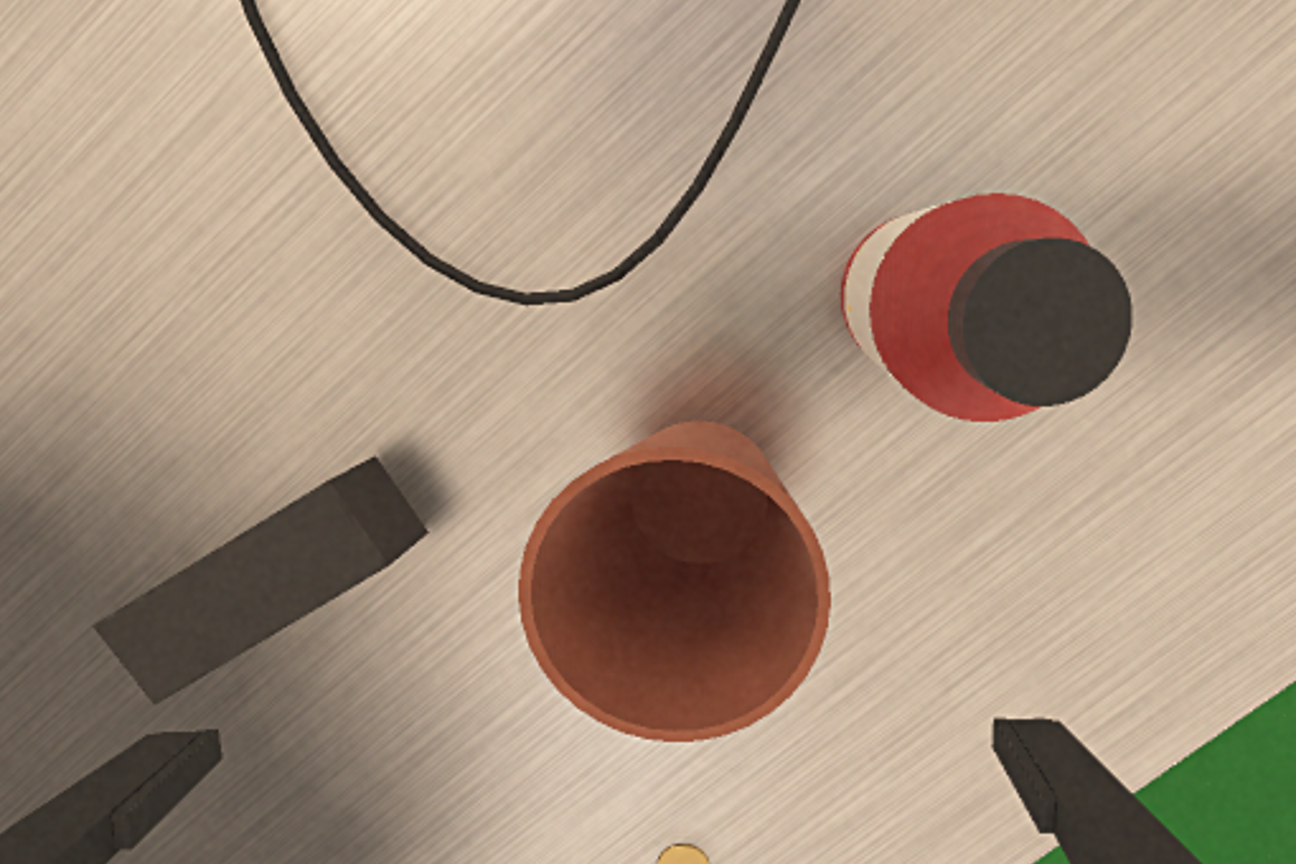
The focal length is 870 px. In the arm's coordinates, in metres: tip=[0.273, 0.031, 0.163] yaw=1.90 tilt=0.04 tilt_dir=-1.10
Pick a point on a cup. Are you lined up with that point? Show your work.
Cup: pixel (677, 588)
Where the gripper would land: (698, 454)
Gap right in the image: about -0.006 m
Gap up in the image: about -0.040 m
Image right, in the arm's axes = (cos(yaw), sin(yaw)) = (cos(1.90), sin(1.90)) = (-0.323, 0.946)
Image up, in the arm's axes = (-sin(yaw), cos(yaw)) = (-0.946, -0.323)
Move = gap right * image right + gap up * image up = -0.006 * (-0.323, 0.946) + (-0.040) * (-0.946, -0.323) = (0.040, 0.007) m
Target = tip + move = (0.273, 0.031) + (0.040, 0.007) = (0.313, 0.038) m
Distance to move = sqrt(0.040^2 + 0.007^2) = 0.041 m
Lined up (within 0.02 m)? 0.041 >= 0.02, so no
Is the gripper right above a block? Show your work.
Block: pixel (263, 580)
Where the gripper would land: (698, 454)
Gap right in the image: about -0.132 m
Gap up in the image: about -0.033 m
Image right, in the arm's axes = (cos(yaw), sin(yaw)) = (cos(1.90), sin(1.90)) = (-0.323, 0.946)
Image up, in the arm's axes = (-sin(yaw), cos(yaw)) = (-0.946, -0.323)
Move = gap right * image right + gap up * image up = -0.132 * (-0.323, 0.946) + (-0.033) * (-0.946, -0.323) = (0.074, -0.114) m
Target = tip + move = (0.273, 0.031) + (0.074, -0.114) = (0.347, -0.083) m
Distance to move = sqrt(0.074^2 + (-0.114)^2) = 0.136 m
Lined up (within 0.02 m)? 0.136 >= 0.02, so no
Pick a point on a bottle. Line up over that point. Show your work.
Bottle: pixel (994, 316)
Where the gripper would land: (698, 454)
Gap right in the image: about 0.061 m
Gap up in the image: about 0.053 m
Image right, in the arm's axes = (cos(yaw), sin(yaw)) = (cos(1.90), sin(1.90)) = (-0.323, 0.946)
Image up, in the arm's axes = (-sin(yaw), cos(yaw)) = (-0.946, -0.323)
Move = gap right * image right + gap up * image up = 0.061 * (-0.323, 0.946) + 0.053 * (-0.946, -0.323) = (-0.070, 0.041) m
Target = tip + move = (0.273, 0.031) + (-0.070, 0.041) = (0.203, 0.072) m
Distance to move = sqrt((-0.070)^2 + 0.041^2) = 0.081 m
Already lined up (within 0.02 m)? 0.081 >= 0.02, so no
